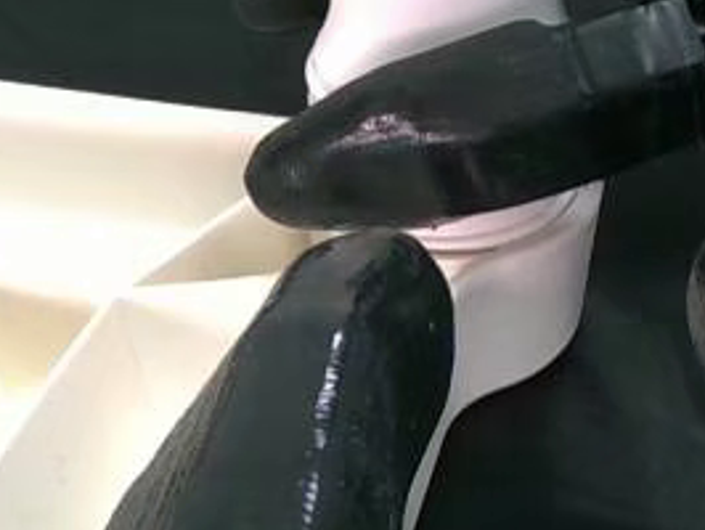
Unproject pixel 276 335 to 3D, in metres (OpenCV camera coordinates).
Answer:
(-0.005, 0.005, 0.077)

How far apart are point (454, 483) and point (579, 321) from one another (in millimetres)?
48

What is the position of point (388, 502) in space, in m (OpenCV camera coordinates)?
(0.002, 0.015, 0.072)

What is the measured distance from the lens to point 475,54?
0.474 feet

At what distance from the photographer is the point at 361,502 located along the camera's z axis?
6.6 centimetres

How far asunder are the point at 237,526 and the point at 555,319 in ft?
0.466

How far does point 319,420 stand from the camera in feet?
0.225

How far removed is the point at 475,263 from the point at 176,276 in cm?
4.7

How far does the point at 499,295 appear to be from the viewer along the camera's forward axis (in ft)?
0.599

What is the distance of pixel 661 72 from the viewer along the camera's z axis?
0.140m

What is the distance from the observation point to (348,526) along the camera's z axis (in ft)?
0.209

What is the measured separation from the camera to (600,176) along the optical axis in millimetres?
147

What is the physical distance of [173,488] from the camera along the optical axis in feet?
0.219

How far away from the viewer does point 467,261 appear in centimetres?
17.4

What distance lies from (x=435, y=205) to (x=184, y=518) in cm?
8.8

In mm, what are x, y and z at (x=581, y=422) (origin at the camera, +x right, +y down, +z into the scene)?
(44, 30, 207)
